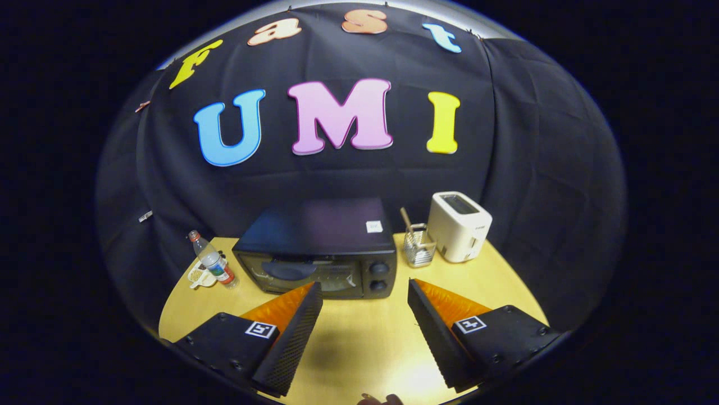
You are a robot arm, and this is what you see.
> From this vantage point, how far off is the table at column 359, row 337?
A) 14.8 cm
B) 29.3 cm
B
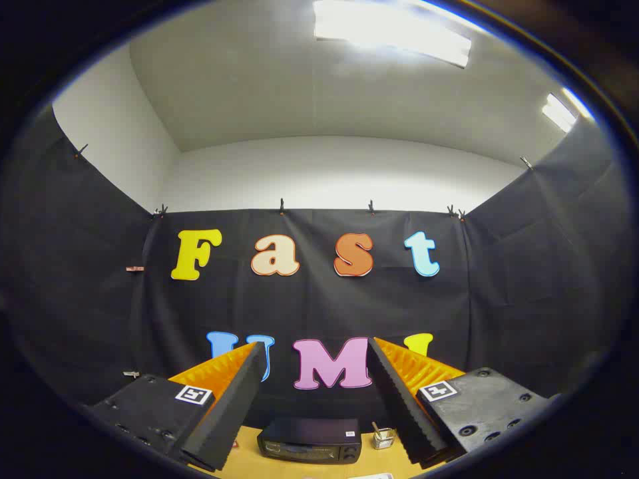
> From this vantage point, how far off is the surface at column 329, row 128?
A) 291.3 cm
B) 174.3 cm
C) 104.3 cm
B
